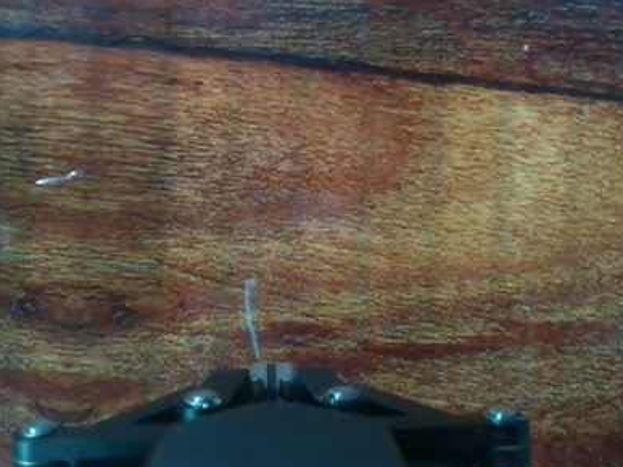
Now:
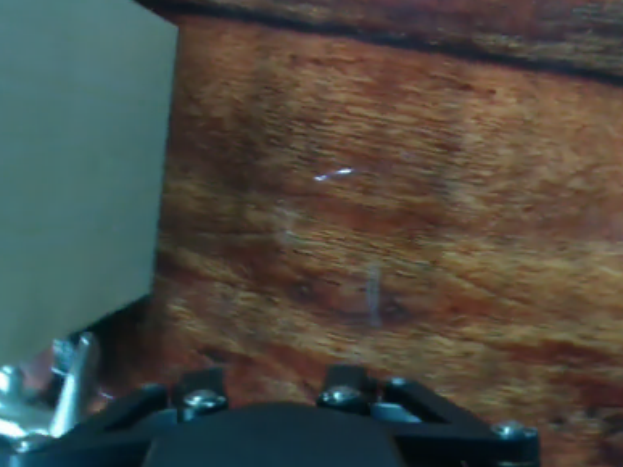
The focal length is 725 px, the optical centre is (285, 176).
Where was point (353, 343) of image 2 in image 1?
[82, 356]
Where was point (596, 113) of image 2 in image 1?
[296, 96]
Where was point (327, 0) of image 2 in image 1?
[23, 3]
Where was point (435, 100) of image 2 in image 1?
[143, 96]
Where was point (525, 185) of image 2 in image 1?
[239, 173]
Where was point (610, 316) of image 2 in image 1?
[330, 291]
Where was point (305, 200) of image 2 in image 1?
[21, 212]
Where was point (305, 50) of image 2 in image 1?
[5, 56]
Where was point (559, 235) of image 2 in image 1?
[275, 218]
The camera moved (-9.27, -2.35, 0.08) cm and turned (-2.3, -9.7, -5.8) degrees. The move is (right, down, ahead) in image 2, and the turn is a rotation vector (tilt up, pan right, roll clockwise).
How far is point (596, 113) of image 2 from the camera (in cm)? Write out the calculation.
Same point in image 1: (296, 96)
Lens distortion: small
Corrected for the turn = (296, 96) rotated by (2.3, 9.7, 5.8) degrees = (430, 73)
Shift in x = 430 − 596 = -166 px
Pixels from centre = 430 − 285 = 145 px
Depth = (focal length × move right − pixels from centre × move ahead) / shift = (725 × (-9.27) − 145 × 0.08) / (-166) = (-6720.75 − 11.6) / (-166) = -6732.35 / (-166) = 40.6 cm
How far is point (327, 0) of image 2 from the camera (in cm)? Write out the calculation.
Same point in image 1: (23, 3)
Lens distortion: small
Corrected for the turn = (23, 3) rotated by (2.3, 9.7, 5.8) degrees = (172, -39)
Shift in x = 172 − 327 = -155 px
Pixels from centre = 172 − 285 = -113 px
Depth = (focal length × move right − pixels from centre × move ahead) / shift = (725 × (-9.27) − (-113) × 0.08) / (-155) = (-6720.75 − (-9.04)) / (-155) = -6711.71 / (-155) = 43.3 cm
